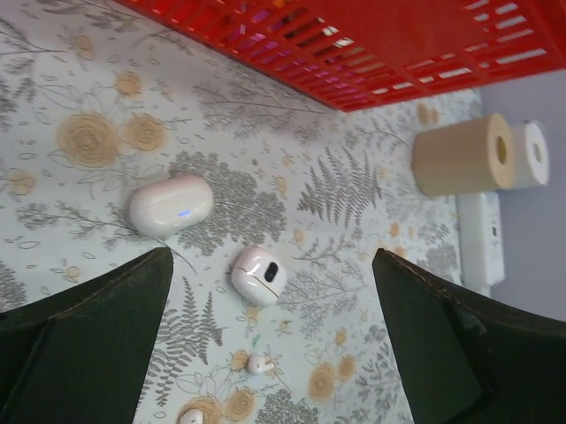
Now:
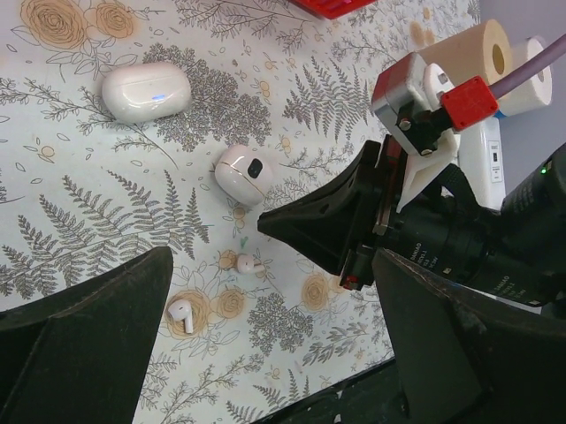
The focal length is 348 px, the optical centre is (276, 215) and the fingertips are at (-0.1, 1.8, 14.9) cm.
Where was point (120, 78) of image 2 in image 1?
[149, 197]
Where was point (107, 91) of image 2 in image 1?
[135, 209]
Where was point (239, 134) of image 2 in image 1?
[255, 232]
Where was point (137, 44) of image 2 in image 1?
[164, 155]
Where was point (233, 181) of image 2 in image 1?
[247, 282]
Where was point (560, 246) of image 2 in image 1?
out of view
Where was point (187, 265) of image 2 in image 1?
[201, 371]
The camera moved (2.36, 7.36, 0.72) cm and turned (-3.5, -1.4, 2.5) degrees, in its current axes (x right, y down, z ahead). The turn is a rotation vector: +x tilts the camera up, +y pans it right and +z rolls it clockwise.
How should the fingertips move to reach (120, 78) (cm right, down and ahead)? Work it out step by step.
In image 1: (149, 197)
Lens distortion: small
With the camera's turn undone = (149, 197) rotated by (3.5, 1.4, -2.5) degrees = (157, 181)
Disparity in y = 181 − 78 = 103 px
Pixels from centre = 181 − 215 = -34 px
Depth = (focal length × move down − pixels from centre × move ahead) / disparity = (348 × 7.36 − (-34) × 0.72) / 103 = (2561.28 − (-24.48)) / 103 = 2585.76 / 103 = 25.1 cm
Right of the camera ≈ -11.3 cm
Down from the camera ≈ -10.0 cm
Offset = (right, down, depth) − fingertips = (-11.3, -10.0, 25.1) − (-0.1, 1.8, 14.9) = (-11.2, -11.8, 10.2) cm
Between the fingers? no
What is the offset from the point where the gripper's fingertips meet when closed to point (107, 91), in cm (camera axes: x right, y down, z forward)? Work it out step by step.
In image 1: (135, 209)
Lens distortion: small
With the camera's turn undone = (135, 209) rotated by (3.5, 1.4, -2.5) degrees = (144, 194)
Disparity in y = 194 − 91 = 103 px
Pixels from centre = 194 − 215 = -21 px
Depth = (focal length × move down − pixels from centre × move ahead) / disparity = (348 × 7.36 − (-21) × 0.72) / 103 = (2561.28 − (-15.12)) / 103 = 2576.4 / 103 = 25.0 cm
Right of the camera ≈ -12.3 cm
Down from the camera ≈ -9.0 cm
Offset = (right, down, depth) − fingertips = (-12.3, -9.0, 25.0) − (-0.1, 1.8, 14.9) = (-12.2, -10.8, 10.1) cm
Between the fingers? no
